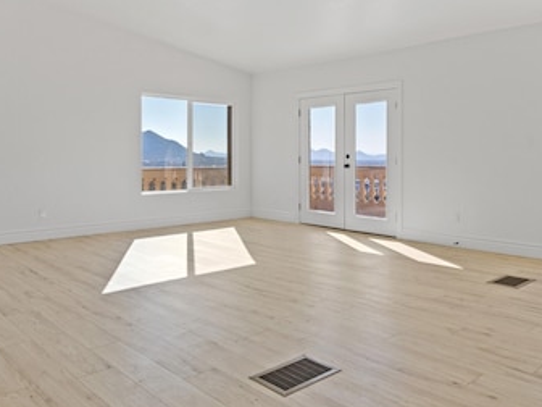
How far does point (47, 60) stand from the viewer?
5.98 m

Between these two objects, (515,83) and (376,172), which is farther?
(376,172)

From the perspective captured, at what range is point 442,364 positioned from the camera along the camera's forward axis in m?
2.71

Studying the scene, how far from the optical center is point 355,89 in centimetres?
678

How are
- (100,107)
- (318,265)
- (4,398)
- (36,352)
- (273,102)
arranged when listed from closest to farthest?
1. (4,398)
2. (36,352)
3. (318,265)
4. (100,107)
5. (273,102)

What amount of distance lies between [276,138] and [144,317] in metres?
5.05

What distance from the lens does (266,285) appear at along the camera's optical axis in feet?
13.9

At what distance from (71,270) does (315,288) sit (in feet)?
7.71

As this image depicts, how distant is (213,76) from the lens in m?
7.78

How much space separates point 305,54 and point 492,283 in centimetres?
409

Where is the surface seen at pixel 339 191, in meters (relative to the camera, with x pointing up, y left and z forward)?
(0.21, -1.02, 7.24)

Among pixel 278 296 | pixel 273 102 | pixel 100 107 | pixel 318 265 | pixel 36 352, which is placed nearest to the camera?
pixel 36 352

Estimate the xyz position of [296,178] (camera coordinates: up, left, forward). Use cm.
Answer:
(43, -39, 777)

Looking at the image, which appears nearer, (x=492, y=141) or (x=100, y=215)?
(x=492, y=141)

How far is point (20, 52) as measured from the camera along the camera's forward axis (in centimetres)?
576

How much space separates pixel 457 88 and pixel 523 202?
152 cm

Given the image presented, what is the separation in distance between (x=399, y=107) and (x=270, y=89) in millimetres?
2509

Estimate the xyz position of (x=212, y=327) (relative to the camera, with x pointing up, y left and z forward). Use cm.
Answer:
(-79, 39, 324)

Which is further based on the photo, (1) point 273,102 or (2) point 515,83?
(1) point 273,102

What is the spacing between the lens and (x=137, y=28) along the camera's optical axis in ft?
21.4

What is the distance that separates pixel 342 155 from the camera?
7.12 m

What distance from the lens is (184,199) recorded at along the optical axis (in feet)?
25.1

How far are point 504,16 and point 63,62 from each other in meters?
5.35
